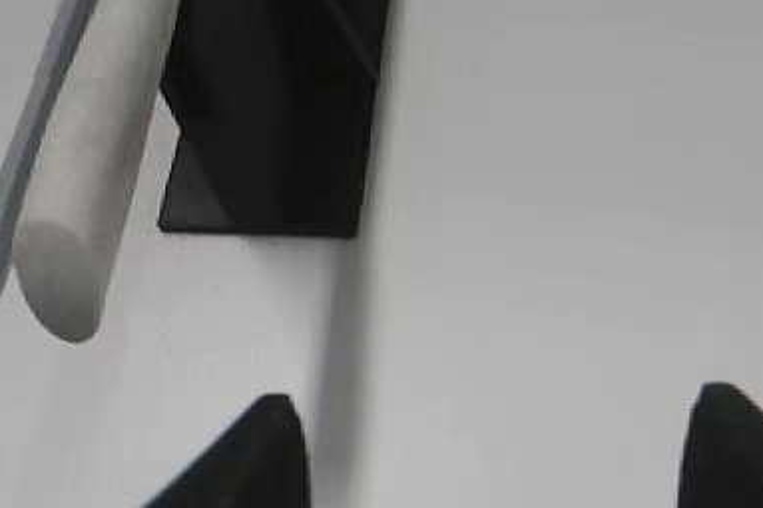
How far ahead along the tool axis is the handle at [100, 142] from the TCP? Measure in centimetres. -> The handle at [100, 142] is 12.5 centimetres ahead.
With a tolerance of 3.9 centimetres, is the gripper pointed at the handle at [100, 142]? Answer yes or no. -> No
